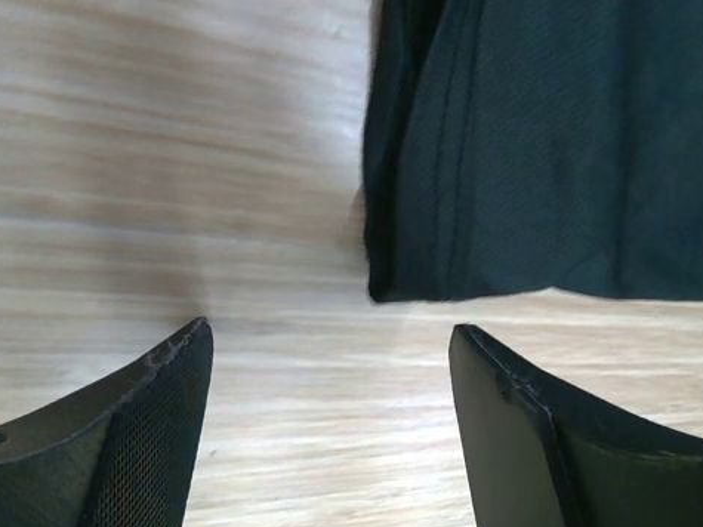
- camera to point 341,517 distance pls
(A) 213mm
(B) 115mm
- A
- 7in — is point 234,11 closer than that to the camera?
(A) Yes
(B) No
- A
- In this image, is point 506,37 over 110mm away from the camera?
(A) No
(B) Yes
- B
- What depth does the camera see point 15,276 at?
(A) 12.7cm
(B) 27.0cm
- A
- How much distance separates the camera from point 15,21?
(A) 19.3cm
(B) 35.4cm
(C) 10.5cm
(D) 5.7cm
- C
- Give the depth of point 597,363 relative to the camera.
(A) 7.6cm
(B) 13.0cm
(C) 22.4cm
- C
